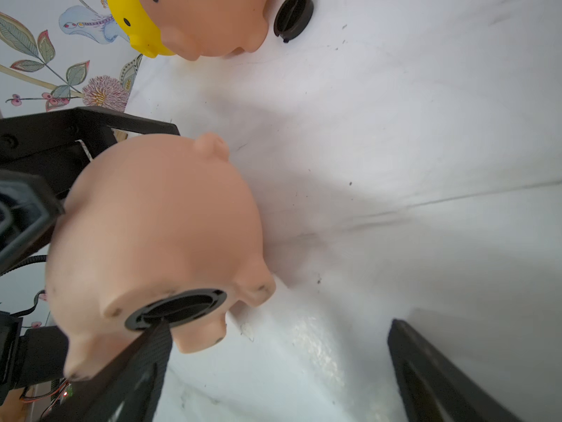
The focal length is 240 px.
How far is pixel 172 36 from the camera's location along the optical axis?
0.173m

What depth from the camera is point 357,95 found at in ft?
0.431

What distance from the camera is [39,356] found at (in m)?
0.292

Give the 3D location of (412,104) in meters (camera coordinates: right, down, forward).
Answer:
(0.063, -0.048, 0.112)

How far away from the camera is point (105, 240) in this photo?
0.085 metres

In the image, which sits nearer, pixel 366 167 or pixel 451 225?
pixel 451 225

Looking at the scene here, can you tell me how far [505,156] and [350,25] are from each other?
11.2 centimetres

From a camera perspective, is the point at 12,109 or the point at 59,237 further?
the point at 12,109

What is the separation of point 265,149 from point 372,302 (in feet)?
0.377

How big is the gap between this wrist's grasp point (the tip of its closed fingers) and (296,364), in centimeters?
4.2

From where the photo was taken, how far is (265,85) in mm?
186

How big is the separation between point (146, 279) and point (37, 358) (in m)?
0.357

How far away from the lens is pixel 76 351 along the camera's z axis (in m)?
0.092

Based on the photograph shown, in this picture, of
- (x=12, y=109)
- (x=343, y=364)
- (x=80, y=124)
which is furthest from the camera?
(x=12, y=109)

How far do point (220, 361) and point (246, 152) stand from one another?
0.464 ft

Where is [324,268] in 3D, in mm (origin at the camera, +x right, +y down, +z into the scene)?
(23, 28, 126)

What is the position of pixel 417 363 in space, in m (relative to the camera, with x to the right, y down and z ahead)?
(0.045, 0.047, 0.080)

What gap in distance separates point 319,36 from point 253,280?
0.155 meters

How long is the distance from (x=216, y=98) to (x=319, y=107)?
13.1 centimetres

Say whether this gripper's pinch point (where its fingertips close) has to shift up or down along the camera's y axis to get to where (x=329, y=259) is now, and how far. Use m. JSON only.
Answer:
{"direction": "up", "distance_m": 0.024}

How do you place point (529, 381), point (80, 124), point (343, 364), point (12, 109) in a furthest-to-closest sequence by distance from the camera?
point (12, 109)
point (80, 124)
point (343, 364)
point (529, 381)

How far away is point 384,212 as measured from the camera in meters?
0.111

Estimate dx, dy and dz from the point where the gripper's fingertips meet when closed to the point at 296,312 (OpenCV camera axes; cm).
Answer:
(0.9, 0.5, 3.6)

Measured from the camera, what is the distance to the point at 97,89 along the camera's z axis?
1.638 feet

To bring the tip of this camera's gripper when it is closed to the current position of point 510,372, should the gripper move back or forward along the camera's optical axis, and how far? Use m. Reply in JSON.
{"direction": "back", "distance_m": 0.018}

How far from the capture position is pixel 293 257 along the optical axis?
0.140m

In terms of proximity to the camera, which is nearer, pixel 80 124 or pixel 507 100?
pixel 507 100
